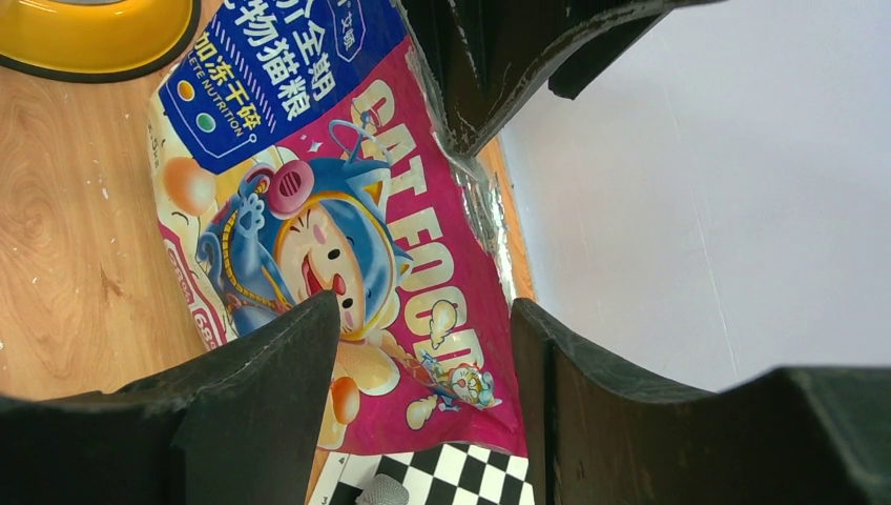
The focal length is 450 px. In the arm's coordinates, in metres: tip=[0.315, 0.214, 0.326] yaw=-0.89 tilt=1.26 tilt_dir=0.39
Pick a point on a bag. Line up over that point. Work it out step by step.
Bag: at (310, 197)
Going straight down, the gripper lands at: (192, 345)
Error right in the image ≈ 0.002 m
Error up in the image ≈ 0.069 m
Image right, in the arm's axes = (cos(yaw), sin(yaw)) = (cos(-0.89), sin(-0.89)) = (0.629, -0.777)
Image up, in the arm's axes = (-sin(yaw), cos(yaw)) = (0.777, 0.629)
Move = error right × image right + error up × image up = 0.002 × (0.629, -0.777) + 0.069 × (0.777, 0.629) = (0.055, 0.042) m
Goal = tip + move = (0.315, 0.214) + (0.055, 0.042) = (0.370, 0.256) m
Length of the move = √(0.055² + 0.042²) = 0.069 m
Already lined up (within 0.02 m)? 0.069 ≥ 0.02, so no
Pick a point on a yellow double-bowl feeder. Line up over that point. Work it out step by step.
Yellow double-bowl feeder: at (79, 41)
Going straight down, the gripper lands at: (192, 345)
Error right in the image ≈ -0.115 m
Error up in the image ≈ 0.223 m
Image right, in the arm's axes = (cos(yaw), sin(yaw)) = (cos(-0.89), sin(-0.89)) = (0.629, -0.777)
Image up, in the arm's axes = (-sin(yaw), cos(yaw)) = (0.777, 0.629)
Move = error right × image right + error up × image up = -0.115 × (0.629, -0.777) + 0.223 × (0.777, 0.629) = (0.101, 0.230) m
Goal = tip + move = (0.315, 0.214) + (0.101, 0.230) = (0.416, 0.444) m
Length of the move = √(0.101² + 0.230²) = 0.251 m
Already lined up (within 0.02 m)? 0.251 ≥ 0.02, so no
